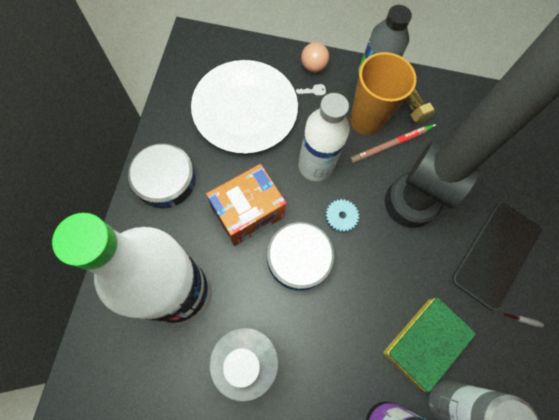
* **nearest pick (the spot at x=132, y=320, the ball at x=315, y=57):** spot at x=132, y=320
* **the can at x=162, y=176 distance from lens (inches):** 20.5
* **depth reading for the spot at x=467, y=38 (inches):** 70.4
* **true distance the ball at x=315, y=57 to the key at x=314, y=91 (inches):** 1.9
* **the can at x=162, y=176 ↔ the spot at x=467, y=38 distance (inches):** 70.1
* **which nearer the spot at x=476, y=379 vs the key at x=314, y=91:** spot at x=476, y=379
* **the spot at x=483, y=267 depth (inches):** 20.8
